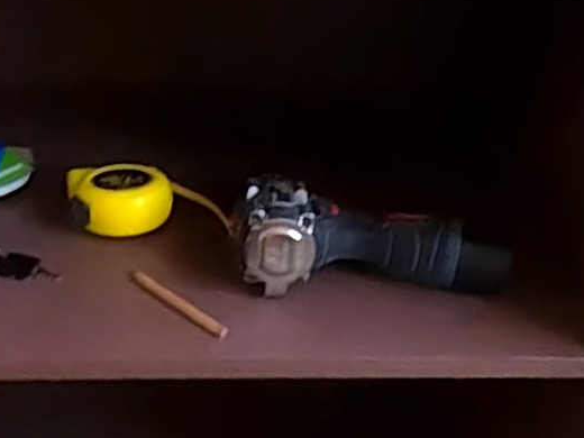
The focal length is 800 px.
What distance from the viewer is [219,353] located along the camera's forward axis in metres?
0.560

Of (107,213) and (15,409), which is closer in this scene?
(107,213)

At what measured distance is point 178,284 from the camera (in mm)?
619

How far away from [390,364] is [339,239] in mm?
98

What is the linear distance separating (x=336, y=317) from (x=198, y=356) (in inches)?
4.40

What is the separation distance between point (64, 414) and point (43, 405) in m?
0.029

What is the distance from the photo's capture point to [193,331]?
1.870ft

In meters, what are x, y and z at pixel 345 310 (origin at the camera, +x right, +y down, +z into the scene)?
(0.041, 0.070, 0.610)

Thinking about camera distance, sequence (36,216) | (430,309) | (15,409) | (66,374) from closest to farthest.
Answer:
(66,374) < (430,309) < (36,216) < (15,409)

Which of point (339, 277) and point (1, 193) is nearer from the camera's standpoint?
point (339, 277)

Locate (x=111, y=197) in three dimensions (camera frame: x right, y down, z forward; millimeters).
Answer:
(-143, -17, 643)

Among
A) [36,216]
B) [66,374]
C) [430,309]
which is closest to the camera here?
[66,374]

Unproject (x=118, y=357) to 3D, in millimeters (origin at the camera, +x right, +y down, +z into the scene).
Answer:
(-120, 96, 557)

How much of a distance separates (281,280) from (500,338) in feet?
0.554

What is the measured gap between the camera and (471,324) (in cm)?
59.5

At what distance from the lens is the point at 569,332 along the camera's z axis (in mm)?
558

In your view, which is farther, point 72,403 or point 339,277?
point 72,403

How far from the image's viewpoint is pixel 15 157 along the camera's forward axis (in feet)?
2.325

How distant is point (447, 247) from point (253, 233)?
14.6 centimetres

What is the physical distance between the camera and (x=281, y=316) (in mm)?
602

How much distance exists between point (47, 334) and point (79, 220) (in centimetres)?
11.6

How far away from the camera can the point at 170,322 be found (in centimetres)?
57.7

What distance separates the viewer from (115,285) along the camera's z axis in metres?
0.605
